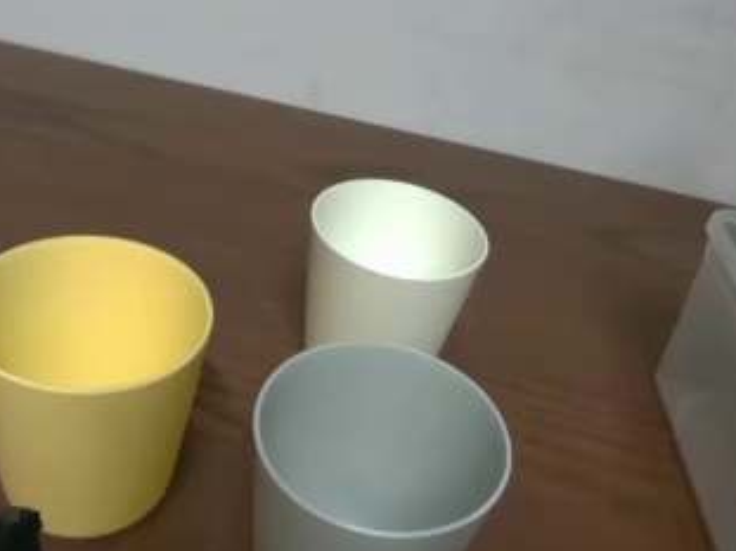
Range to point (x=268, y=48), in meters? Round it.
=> 0.57 m from the camera.
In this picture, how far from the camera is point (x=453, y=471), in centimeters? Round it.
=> About 25 cm from the camera.
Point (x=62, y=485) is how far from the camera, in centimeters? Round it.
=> About 25 cm from the camera.
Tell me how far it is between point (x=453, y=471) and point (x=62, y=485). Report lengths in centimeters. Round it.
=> About 12 cm.
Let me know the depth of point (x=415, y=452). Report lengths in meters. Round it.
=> About 0.27 m.
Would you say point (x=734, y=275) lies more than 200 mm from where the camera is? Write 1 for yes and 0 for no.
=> 1
